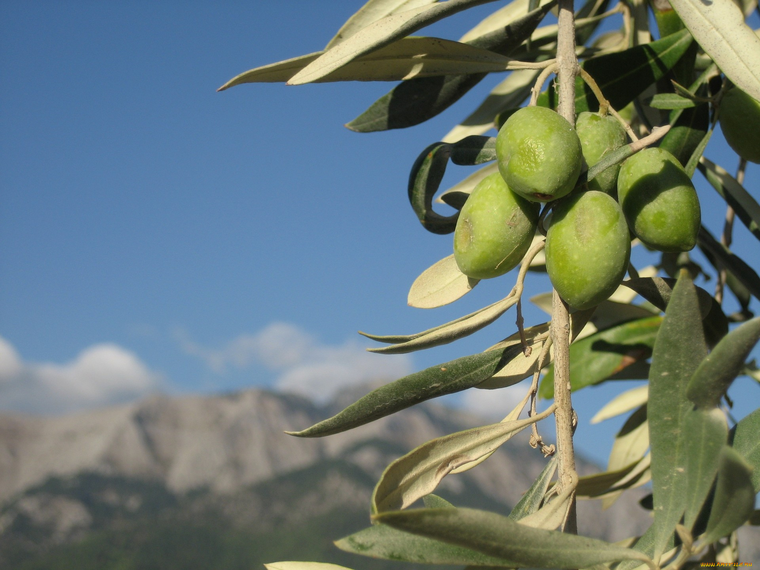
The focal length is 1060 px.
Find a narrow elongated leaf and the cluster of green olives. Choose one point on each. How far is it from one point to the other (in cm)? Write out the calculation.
Narrow elongated leaf: at (673, 404), depth ~ 19.8 cm
Cluster of green olives: at (577, 211), depth ~ 21.0 cm
Difference across the image ~ 4.0 cm
Depth difference = 21.0 - 19.8 = 1.2 cm
Distance = sqrt(difference across the image**2 + depth difference**2) = sqrt(4.0**2 + 1.2**2) = 4.2 cm
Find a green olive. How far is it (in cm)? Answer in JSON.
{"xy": [588, 247], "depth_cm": 20.5}
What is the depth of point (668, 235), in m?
0.216
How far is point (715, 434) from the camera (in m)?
0.194
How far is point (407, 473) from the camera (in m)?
0.213
